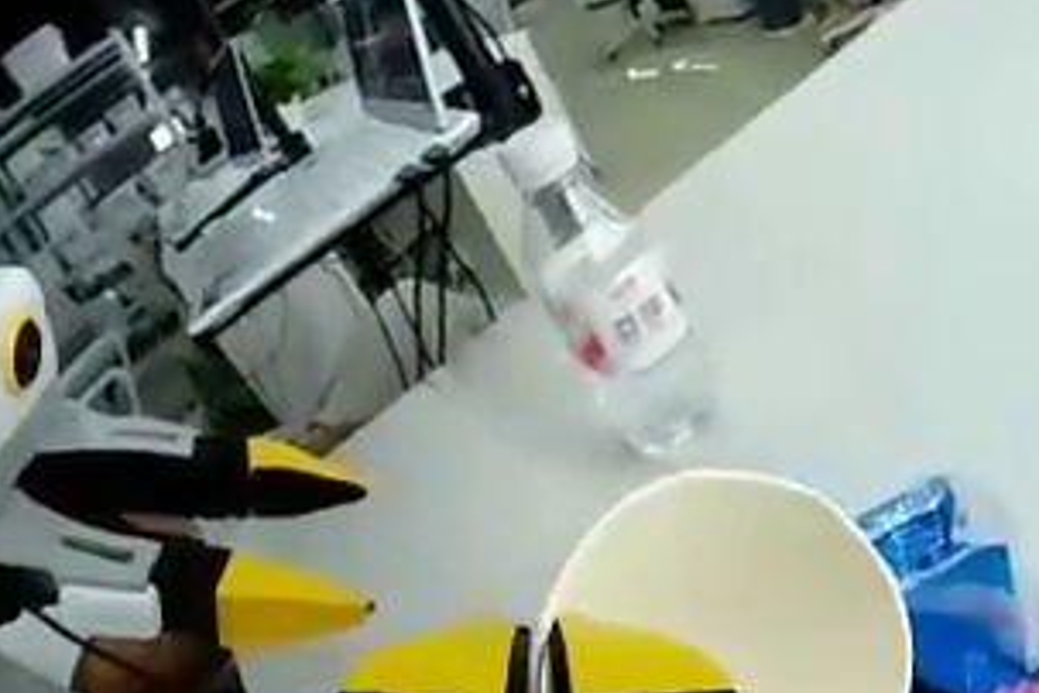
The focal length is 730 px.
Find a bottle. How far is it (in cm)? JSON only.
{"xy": [601, 279], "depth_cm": 31.0}
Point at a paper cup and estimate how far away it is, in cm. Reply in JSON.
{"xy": [732, 564], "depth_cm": 11.6}
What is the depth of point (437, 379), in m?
0.552
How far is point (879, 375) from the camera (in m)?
0.330
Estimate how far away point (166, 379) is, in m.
2.146
